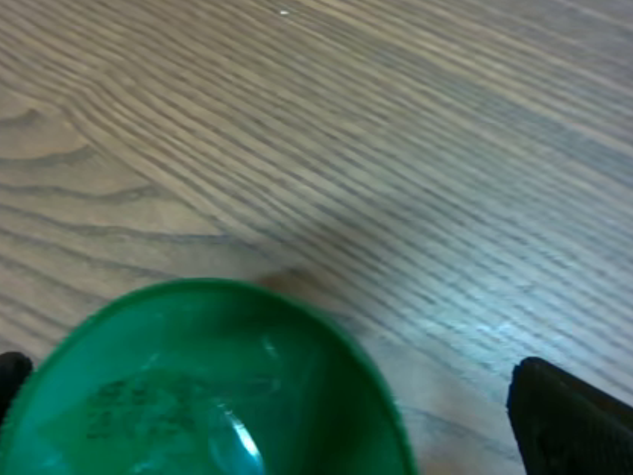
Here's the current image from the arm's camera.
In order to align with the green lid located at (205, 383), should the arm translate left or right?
left
